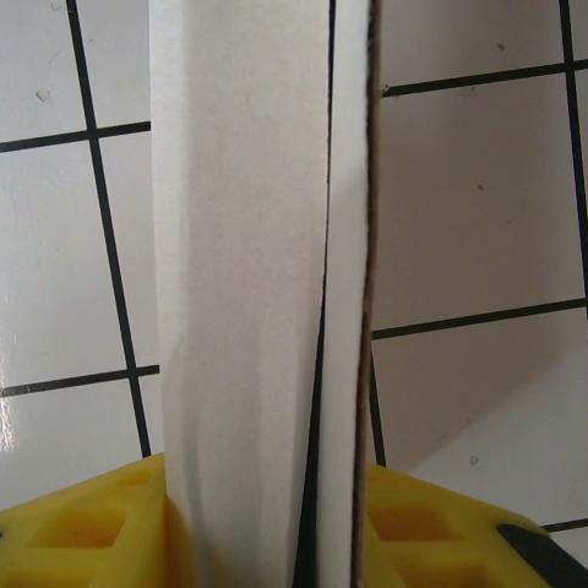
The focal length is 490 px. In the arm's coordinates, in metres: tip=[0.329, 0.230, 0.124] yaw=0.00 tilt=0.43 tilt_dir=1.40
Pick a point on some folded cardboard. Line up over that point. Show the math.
Folded cardboard: at (246, 294)
Going straight down, the gripper lands at: (244, 477)
Offset right in the image ≈ -0.002 m
Offset up in the image ≈ 0.037 m
Image right, in the arm's axes = (cos(yaw), sin(yaw)) = (cos(0.00), sin(0.00)) = (1.000, 0.000)
Image up, in the arm's axes = (-sin(yaw), cos(yaw)) = (0.000, 1.000)
Move = offset right × image right + offset up × image up = -0.002 × (1.000, 0.000) + 0.037 × (0.000, 1.000) = (-0.002, 0.037) m
New position = tip + move = (0.329, 0.230) + (-0.002, 0.037) = (0.327, 0.267) m
Length of the move = √((-0.002)² + 0.037²) = 0.037 m
Lined up before the move (within 0.02 m)? 0.037 ≥ 0.02, so no
